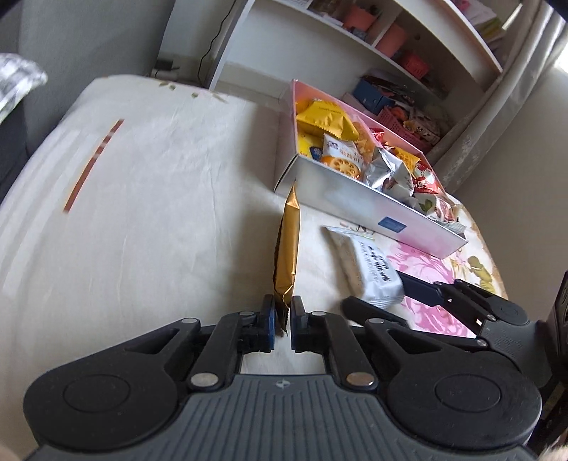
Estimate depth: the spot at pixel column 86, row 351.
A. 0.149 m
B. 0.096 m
B.
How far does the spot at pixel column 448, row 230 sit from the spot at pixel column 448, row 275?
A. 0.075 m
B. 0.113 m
A.
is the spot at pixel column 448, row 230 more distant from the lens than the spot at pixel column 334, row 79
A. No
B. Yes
A.
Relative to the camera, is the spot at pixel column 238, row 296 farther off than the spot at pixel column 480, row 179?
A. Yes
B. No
B.
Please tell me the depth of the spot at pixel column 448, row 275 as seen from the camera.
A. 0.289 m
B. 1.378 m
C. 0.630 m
A.
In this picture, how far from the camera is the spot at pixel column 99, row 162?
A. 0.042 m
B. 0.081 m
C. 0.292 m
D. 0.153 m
D.
